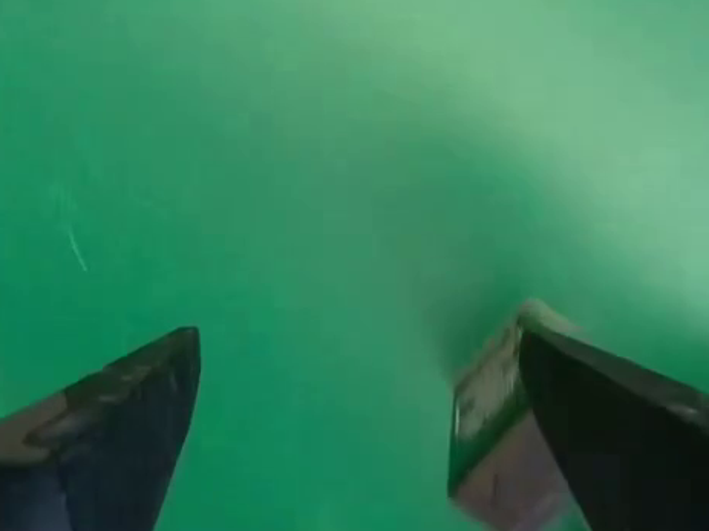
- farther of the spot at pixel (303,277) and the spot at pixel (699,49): the spot at pixel (303,277)
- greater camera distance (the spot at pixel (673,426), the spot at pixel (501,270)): the spot at pixel (501,270)
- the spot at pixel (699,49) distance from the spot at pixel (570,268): 3.8 inches
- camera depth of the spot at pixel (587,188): 8.6 inches
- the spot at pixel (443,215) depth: 9.3 inches
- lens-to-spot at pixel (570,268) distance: 9.0 inches
